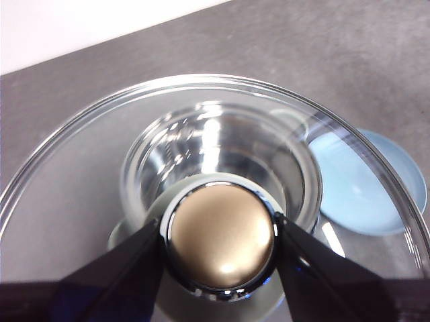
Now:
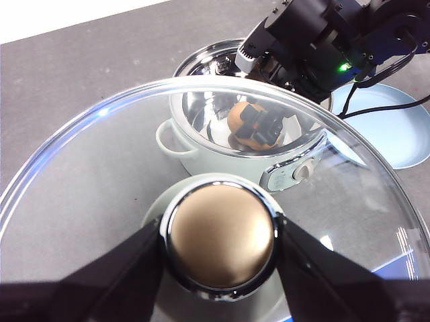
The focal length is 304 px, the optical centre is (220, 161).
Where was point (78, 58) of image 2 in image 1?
[10, 121]
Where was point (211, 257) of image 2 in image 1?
moved
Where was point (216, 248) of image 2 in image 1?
moved
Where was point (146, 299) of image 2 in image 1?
on the gripper
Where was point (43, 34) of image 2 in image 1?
out of view
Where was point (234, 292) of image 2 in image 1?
moved
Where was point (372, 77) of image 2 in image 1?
moved
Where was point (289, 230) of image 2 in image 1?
on the gripper
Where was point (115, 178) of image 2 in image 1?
hidden
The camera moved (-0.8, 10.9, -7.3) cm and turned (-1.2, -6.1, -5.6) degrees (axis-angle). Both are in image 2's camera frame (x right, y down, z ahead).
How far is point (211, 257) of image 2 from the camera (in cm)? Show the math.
Same point in image 1: it moved, so can't triangulate
Depth by eye ≈ 10.8 cm
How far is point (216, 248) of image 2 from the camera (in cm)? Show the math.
Same point in image 1: it moved, so can't triangulate
Depth by eye ≈ 10.8 cm
